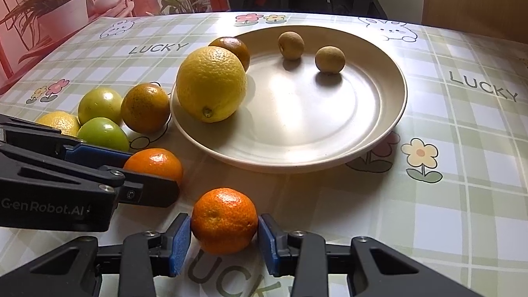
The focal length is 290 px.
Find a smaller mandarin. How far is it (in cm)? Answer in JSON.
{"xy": [224, 219], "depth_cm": 12.7}
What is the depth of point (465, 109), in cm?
18.8
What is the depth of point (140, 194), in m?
0.150
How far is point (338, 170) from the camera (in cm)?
18.1
